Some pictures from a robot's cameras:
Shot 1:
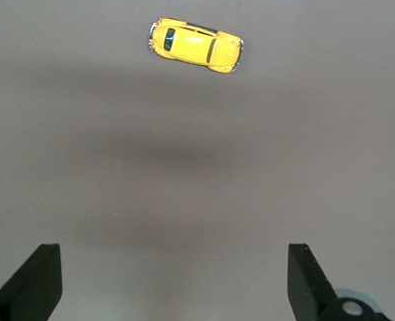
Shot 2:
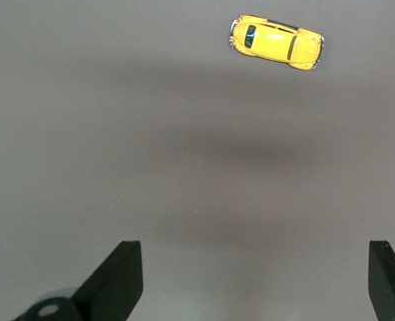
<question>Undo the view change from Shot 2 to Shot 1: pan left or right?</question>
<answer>left</answer>
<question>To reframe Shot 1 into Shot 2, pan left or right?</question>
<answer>left</answer>
